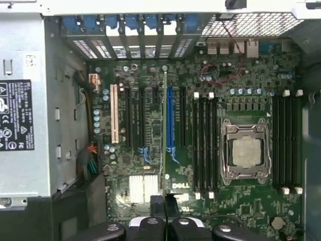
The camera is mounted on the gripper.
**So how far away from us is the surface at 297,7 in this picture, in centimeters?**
23.3 centimeters

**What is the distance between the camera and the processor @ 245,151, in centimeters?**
36.6 centimeters

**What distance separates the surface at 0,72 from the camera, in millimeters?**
210 millimeters

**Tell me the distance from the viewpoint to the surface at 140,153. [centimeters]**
36.1 centimeters

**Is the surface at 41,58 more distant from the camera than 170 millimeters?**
yes

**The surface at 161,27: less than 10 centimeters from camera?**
no

